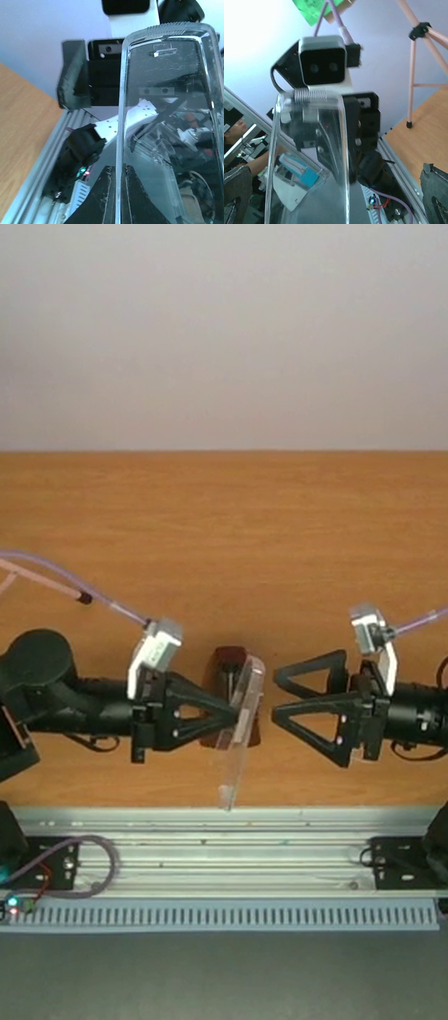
Check whether the distance from the camera to pixel x=88, y=88 is below 0.41 m. Return JSON. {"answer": true}
What's the camera's distance to pixel x=31, y=212? (in m) Return JSON. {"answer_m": 0.379}
Compute the norm of the vector from pixel x=31, y=212 to pixel x=137, y=23. (in m) Return JSON. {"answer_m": 0.404}
